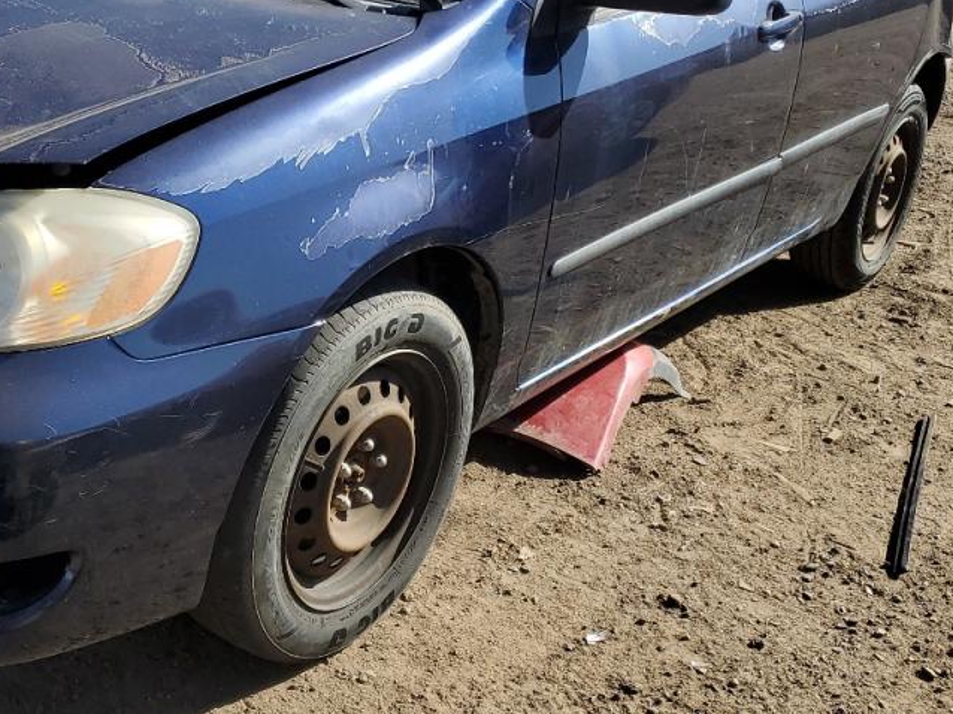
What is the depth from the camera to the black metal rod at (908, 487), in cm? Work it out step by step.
Edge pixels: (923, 416), (893, 579)
Real span across the view ~ 39.3 cm
Span in pixels = sqrt((923 - 893)**2 + (579 - 416)**2) = 166 px
Focal length ~ 1460 px
Distance = focal length * real span / span in pixels = 1460 * 39.3 / 166 = 345.7 cm
